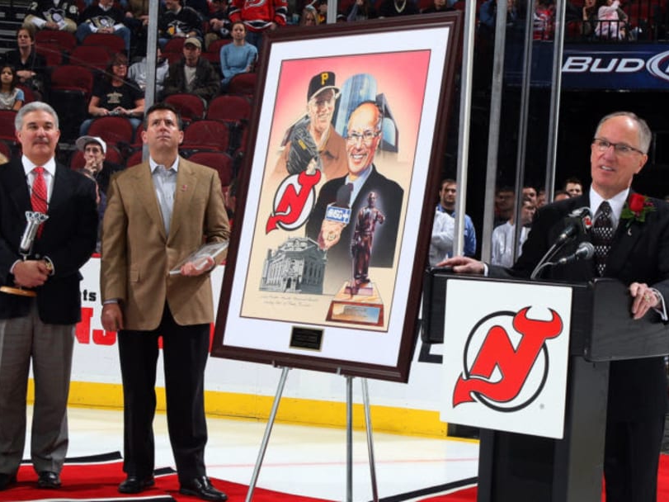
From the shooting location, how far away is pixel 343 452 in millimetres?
5552

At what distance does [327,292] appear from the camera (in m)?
3.39

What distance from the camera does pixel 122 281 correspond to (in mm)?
4261

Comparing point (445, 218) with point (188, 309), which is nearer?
point (188, 309)

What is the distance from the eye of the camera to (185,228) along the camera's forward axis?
14.1ft

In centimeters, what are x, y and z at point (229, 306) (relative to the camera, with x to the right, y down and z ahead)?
(-33, 18, 361)

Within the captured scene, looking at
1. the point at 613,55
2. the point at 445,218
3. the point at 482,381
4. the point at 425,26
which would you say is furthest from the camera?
the point at 613,55

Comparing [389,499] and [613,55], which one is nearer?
[389,499]

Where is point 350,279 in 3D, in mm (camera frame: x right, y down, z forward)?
(47, 84, 3353)

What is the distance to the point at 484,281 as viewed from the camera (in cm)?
247

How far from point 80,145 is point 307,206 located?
358 centimetres

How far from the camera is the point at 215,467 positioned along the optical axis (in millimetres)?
5028

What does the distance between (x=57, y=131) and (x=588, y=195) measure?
8.00ft

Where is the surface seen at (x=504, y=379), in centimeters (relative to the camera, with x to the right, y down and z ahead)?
(37, 28, 243)

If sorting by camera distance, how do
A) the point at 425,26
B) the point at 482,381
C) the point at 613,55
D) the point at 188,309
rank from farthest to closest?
the point at 613,55, the point at 188,309, the point at 425,26, the point at 482,381

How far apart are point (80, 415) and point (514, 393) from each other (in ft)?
14.3

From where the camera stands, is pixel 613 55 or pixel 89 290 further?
pixel 613 55

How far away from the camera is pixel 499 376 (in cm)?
244

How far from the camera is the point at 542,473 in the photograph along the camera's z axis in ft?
8.18

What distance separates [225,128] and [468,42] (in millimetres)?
2111

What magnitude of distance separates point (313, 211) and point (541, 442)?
1208 mm

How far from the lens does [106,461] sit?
503cm

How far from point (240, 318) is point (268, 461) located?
1.87m
